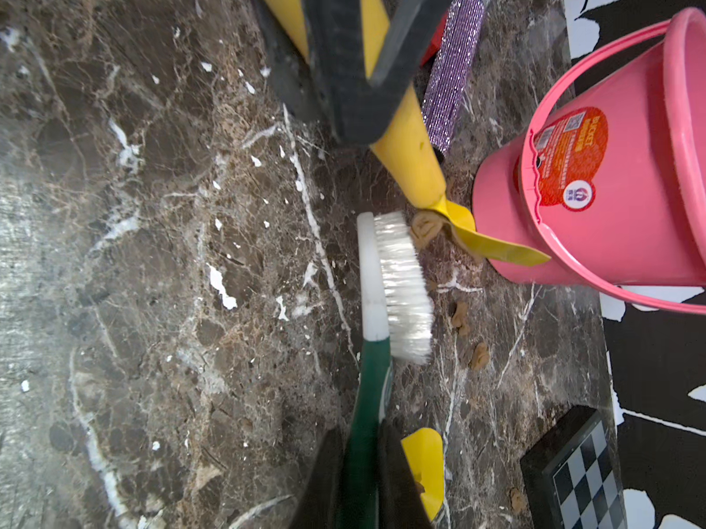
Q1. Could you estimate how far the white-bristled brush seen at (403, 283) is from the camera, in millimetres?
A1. 127

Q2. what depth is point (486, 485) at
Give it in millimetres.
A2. 310

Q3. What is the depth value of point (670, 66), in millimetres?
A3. 187

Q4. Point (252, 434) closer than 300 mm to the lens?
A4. yes

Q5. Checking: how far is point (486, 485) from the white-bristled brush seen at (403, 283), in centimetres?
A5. 30

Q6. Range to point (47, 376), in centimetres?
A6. 16

